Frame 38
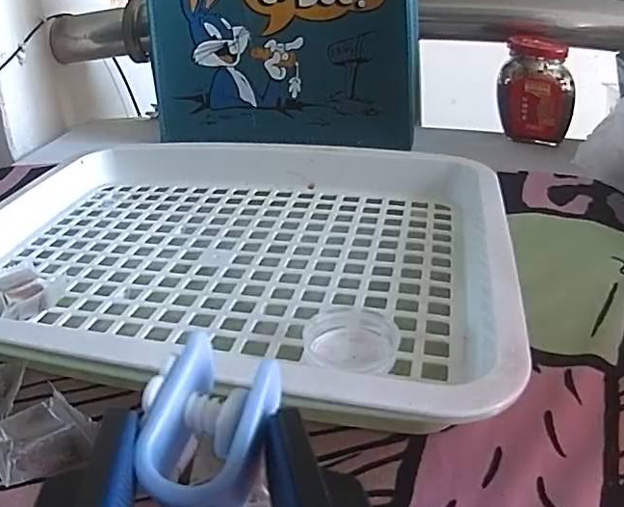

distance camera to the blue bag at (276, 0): 51.7 cm
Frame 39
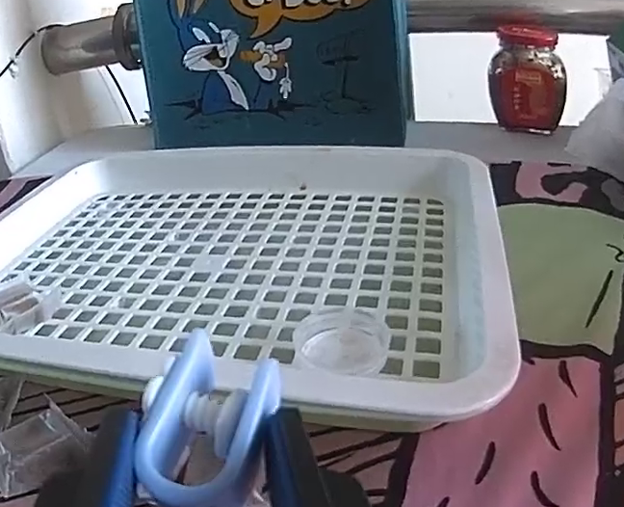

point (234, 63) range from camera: 54.5 cm
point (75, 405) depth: 24.5 cm
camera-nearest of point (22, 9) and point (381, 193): Point (381, 193)
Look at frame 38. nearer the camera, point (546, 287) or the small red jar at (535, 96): Point (546, 287)
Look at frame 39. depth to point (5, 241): 35.1 cm
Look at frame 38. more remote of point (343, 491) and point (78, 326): Point (78, 326)
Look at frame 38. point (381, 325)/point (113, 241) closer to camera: Point (381, 325)
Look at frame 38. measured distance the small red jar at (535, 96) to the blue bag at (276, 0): 26.2 cm
